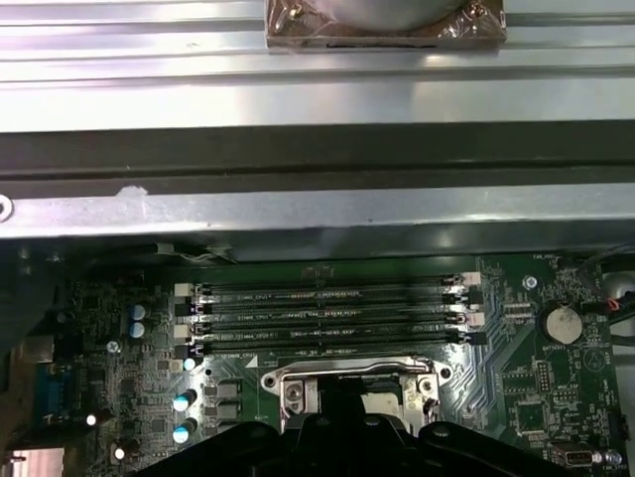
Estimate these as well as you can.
The depth at the point at x=71, y=456 is 18.2 centimetres.
The depth at the point at x=369, y=133 is 7.1 centimetres.
The picture puts the point at x=72, y=90 at a depth of 24.3 centimetres.
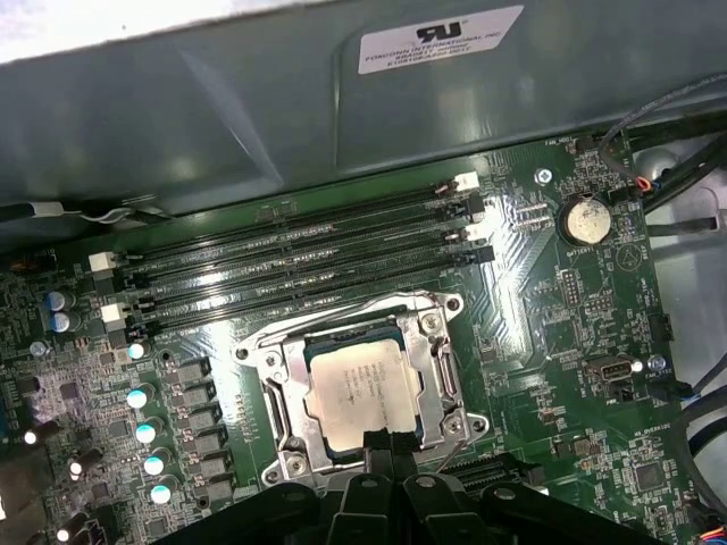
The depth at the point at x=339, y=418 is 19.2 centimetres.
The depth at the point at x=400, y=72 is 9.8 centimetres.
The picture puts the point at x=48, y=187 at a depth of 12.6 centimetres.
